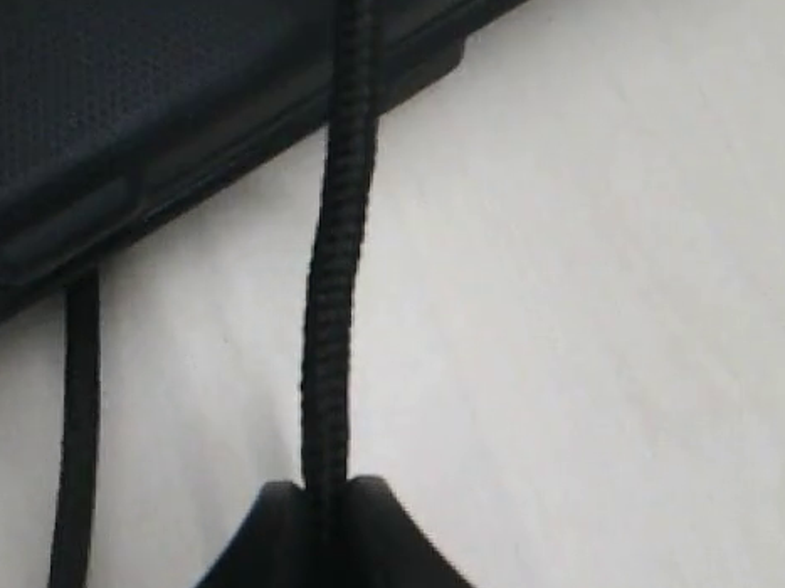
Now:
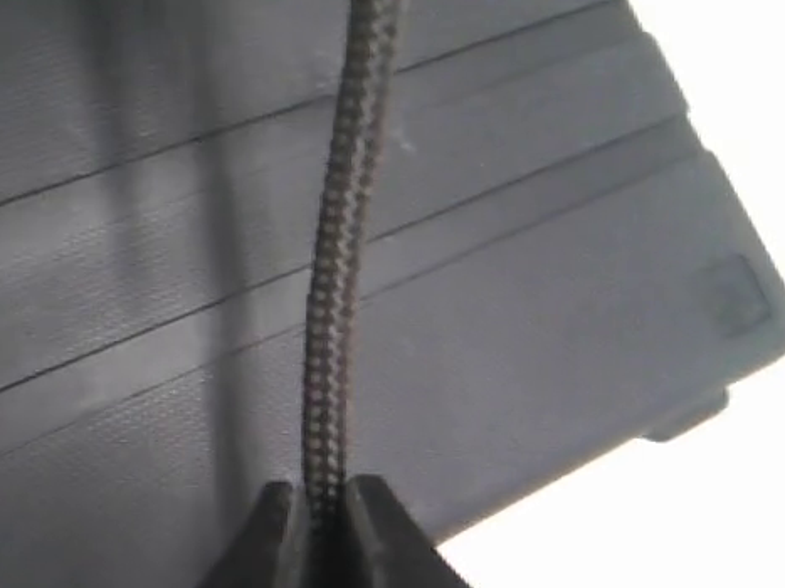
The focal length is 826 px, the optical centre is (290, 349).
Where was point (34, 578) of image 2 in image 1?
[27, 104]
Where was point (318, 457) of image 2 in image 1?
moved
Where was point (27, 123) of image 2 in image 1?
out of view
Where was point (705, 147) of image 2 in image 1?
out of view
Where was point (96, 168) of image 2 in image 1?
out of view
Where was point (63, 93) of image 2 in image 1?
out of view
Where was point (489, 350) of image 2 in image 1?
out of view
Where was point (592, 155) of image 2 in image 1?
out of view
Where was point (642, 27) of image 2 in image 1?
out of view
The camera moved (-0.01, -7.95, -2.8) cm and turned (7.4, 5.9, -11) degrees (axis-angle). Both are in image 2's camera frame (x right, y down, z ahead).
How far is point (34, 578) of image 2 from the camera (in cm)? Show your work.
Same point in image 1: (27, 104)
Lens distortion: small
Without the rotation = (27, 104) rotated by (-7.4, -5.9, 11) degrees = (-17, 156)
Parallax in y = 156 - 578 = -422 px
Pixels from centre = 156 - 349 = -193 px
Depth = (focal length * move down - pixels from centre * move ahead) / parallax = (826 * (-7.95) - (-193) * (-2.8)) / (-422) = (-6566.7 - 540.4) / (-422) = -7107.1 / (-422) = 16.8 cm
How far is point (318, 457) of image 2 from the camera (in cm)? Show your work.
Same point in image 1: it moved, so can't triangulate
Depth: about 11.8 cm
